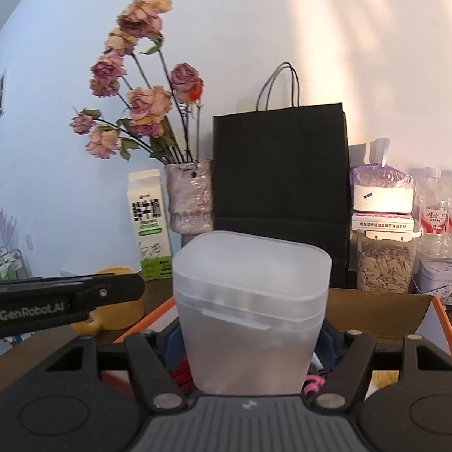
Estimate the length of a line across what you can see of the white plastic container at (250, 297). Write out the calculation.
Actual size ≈ 5.5 cm
Opposite edges: (177, 307), (321, 325)
Apparent size = √((321 - 177)² + (325 - 307)²) = 145 px
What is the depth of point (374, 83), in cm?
44.1
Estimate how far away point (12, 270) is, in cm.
126.1
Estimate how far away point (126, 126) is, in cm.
53.6
